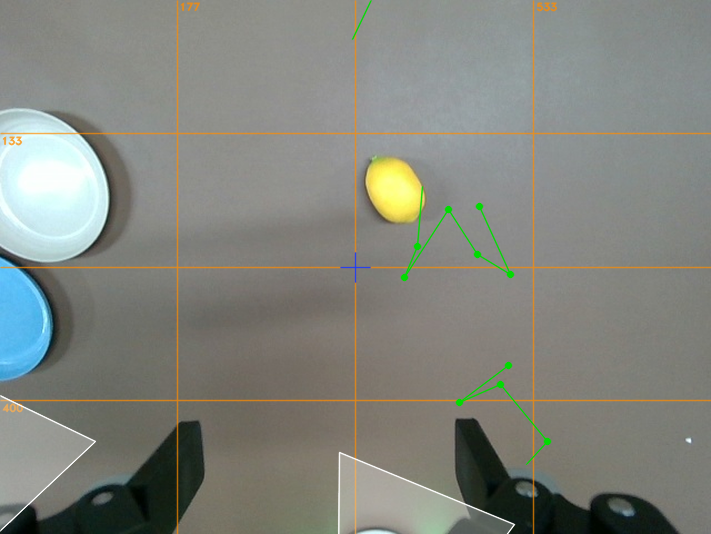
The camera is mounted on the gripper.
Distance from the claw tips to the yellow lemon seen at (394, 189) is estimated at 15.3 inches.
